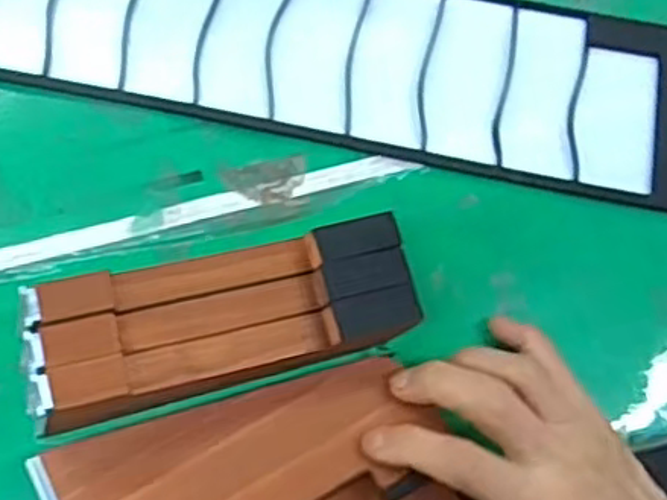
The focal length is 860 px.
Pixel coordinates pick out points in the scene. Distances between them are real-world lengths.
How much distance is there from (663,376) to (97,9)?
1.049 feet

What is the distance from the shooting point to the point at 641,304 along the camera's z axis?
41.8 cm

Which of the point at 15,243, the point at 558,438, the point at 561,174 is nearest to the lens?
the point at 558,438

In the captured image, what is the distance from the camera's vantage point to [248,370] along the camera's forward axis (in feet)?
1.120

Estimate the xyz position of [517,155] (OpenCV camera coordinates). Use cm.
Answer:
(8.7, -4.6, 42.3)

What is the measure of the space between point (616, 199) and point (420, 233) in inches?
3.79

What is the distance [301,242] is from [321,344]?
0.043 meters

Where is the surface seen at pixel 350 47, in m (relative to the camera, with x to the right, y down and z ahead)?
(0.007, -0.101, 0.424)

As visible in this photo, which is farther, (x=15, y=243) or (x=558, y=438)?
(x=15, y=243)

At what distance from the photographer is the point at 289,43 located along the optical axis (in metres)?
0.421

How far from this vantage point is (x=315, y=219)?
1.315 ft

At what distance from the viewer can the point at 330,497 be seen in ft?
1.150

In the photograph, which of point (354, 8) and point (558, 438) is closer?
point (558, 438)

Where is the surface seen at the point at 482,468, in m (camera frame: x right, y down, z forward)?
(0.055, 0.082, 0.336)

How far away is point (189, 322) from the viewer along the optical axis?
1.089 feet

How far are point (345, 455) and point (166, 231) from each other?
0.422ft

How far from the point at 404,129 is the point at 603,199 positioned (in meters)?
0.100

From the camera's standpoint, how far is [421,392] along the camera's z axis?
0.348m

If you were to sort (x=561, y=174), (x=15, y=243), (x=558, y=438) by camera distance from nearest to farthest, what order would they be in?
1. (x=558, y=438)
2. (x=15, y=243)
3. (x=561, y=174)

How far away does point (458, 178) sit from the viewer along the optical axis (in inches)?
16.44

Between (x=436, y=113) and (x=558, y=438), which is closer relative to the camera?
(x=558, y=438)

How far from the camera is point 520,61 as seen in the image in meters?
0.436

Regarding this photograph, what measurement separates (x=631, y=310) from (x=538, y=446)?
10.6 cm
